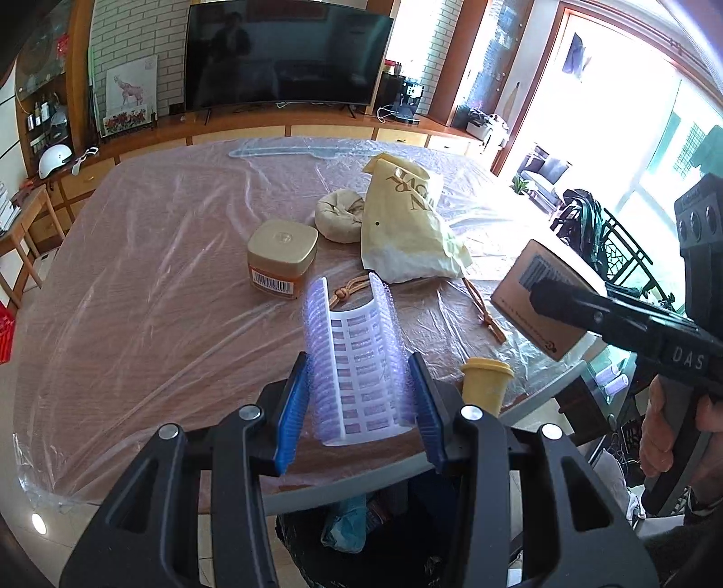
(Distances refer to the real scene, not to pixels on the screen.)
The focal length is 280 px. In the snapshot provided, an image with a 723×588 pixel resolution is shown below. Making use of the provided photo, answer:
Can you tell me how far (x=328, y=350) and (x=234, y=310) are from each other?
0.10 m

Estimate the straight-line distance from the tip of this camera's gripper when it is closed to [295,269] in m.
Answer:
0.07

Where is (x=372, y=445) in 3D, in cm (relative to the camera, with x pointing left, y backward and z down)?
(-0.8, -13.8, 8.3)

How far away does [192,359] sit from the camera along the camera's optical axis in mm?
143

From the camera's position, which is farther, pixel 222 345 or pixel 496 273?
pixel 496 273

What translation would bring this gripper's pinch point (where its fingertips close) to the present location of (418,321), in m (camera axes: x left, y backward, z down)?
(-0.044, -0.069, -0.016)

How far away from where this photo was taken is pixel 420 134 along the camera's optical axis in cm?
172.4

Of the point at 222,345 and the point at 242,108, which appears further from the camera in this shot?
the point at 242,108

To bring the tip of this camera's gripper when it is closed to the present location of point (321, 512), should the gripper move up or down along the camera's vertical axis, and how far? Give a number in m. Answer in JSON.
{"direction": "down", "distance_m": 0.226}

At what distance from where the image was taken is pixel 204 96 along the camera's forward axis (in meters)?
1.11

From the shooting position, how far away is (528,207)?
1.377ft

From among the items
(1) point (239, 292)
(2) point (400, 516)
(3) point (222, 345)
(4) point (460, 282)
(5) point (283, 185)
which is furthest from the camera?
(2) point (400, 516)

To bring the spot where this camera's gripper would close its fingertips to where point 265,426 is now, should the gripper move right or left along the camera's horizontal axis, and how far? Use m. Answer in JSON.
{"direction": "left", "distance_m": 0.027}

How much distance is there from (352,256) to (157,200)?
22.3 centimetres

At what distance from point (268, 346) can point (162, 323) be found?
77 mm

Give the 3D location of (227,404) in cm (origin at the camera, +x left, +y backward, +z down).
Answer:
(7.3, -13.3, 6.0)

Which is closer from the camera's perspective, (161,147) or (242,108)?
(161,147)

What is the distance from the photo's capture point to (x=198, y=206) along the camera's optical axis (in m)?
0.23

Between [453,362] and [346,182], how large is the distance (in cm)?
23.4

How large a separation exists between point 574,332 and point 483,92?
9.030 feet

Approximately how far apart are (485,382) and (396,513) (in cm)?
34.0

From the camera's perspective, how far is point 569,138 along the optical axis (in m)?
2.09

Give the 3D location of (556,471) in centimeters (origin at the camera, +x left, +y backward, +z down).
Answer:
(-5.0, -4.7, 4.5)

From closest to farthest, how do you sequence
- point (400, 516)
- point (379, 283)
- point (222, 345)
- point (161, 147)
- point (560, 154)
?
1. point (379, 283)
2. point (222, 345)
3. point (400, 516)
4. point (161, 147)
5. point (560, 154)

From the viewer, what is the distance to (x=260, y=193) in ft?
0.86

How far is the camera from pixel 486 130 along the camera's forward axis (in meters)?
1.86

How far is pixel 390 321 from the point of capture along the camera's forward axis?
0.11 meters
